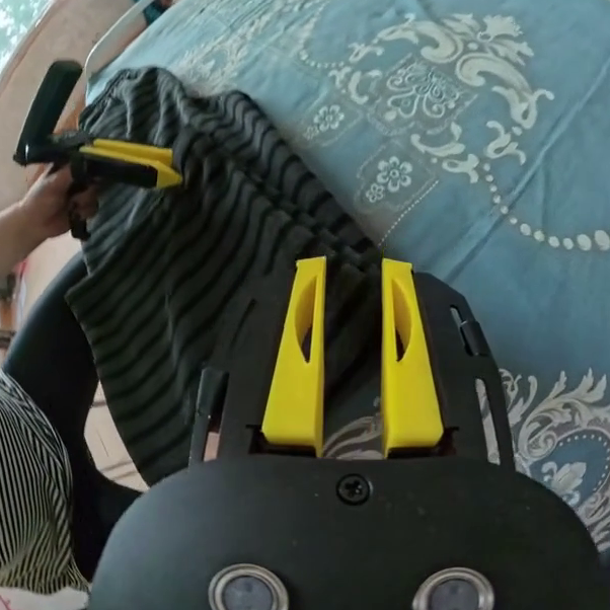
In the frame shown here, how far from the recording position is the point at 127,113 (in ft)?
1.464

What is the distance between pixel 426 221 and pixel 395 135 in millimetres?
115

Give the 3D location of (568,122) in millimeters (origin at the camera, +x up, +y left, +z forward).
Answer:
(203, -294, 183)

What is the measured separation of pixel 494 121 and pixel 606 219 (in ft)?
0.547

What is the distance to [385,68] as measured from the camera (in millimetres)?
287

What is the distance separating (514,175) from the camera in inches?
8.57

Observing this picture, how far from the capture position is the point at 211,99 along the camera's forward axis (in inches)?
15.56

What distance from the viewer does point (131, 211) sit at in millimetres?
398

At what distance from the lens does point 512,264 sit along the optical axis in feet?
0.713

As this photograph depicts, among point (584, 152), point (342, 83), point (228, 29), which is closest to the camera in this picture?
point (584, 152)

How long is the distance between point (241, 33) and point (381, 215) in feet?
1.802

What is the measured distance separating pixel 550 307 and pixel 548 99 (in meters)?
0.254

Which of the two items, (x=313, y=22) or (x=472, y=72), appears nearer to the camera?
(x=472, y=72)

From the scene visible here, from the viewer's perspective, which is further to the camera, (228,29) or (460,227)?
(228,29)

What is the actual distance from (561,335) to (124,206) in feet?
2.019

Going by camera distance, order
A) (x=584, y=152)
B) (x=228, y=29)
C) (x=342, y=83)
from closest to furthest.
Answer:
(x=584, y=152) < (x=342, y=83) < (x=228, y=29)

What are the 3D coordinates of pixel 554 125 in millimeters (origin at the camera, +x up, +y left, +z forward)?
(198, -274, 192)

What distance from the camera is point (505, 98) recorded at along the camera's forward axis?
21.9cm

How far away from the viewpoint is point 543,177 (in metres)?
0.203

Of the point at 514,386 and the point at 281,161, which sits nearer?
the point at 514,386

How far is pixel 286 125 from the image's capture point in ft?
1.126

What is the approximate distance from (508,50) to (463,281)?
0.335m

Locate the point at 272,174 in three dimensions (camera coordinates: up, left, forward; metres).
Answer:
(0.151, 0.043, 0.314)
